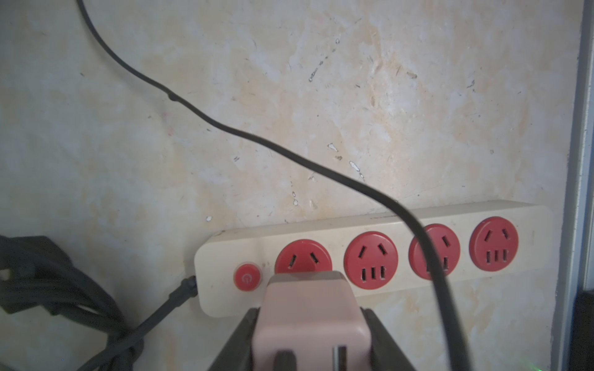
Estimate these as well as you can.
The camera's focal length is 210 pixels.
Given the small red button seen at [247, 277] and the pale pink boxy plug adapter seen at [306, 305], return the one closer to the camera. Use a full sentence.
Comparing the small red button seen at [247, 277] with the pale pink boxy plug adapter seen at [306, 305], the nearer to the camera is the pale pink boxy plug adapter.
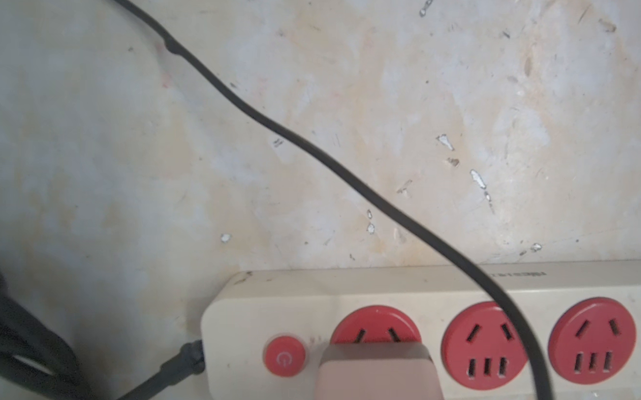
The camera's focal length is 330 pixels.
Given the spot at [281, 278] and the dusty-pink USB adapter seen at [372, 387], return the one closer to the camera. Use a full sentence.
Comparing the spot at [281, 278] with the dusty-pink USB adapter seen at [372, 387], the nearer to the camera is the dusty-pink USB adapter seen at [372, 387].
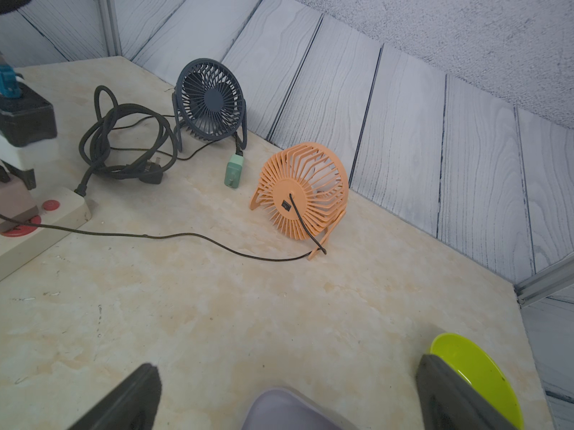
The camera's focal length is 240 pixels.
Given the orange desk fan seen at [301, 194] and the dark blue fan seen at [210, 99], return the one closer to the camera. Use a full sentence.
Comparing the orange desk fan seen at [301, 194] with the dark blue fan seen at [210, 99], the nearer to the camera is the orange desk fan.
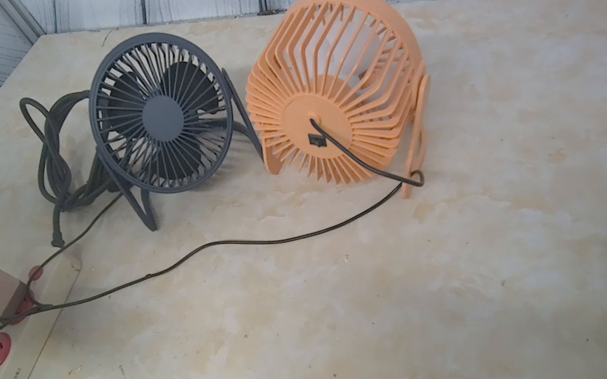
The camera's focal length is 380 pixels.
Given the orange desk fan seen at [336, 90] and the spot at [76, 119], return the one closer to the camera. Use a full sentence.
Comparing the orange desk fan seen at [336, 90] with the spot at [76, 119], the nearer to the camera is the orange desk fan seen at [336, 90].
